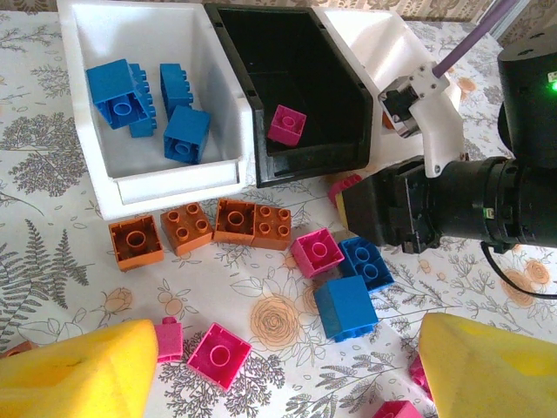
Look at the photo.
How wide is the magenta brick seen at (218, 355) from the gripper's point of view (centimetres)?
The real width of the magenta brick seen at (218, 355) is roughly 3.2 cm.
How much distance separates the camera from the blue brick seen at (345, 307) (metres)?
The camera is separated from the blue brick seen at (345, 307) by 0.252 m.
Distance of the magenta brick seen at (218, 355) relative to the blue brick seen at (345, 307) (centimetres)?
Measured point to point, the blue brick seen at (345, 307) and the magenta brick seen at (218, 355) are 9.8 cm apart.
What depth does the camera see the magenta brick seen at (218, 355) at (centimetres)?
The distance from the camera to the magenta brick seen at (218, 355) is 22.3 cm.
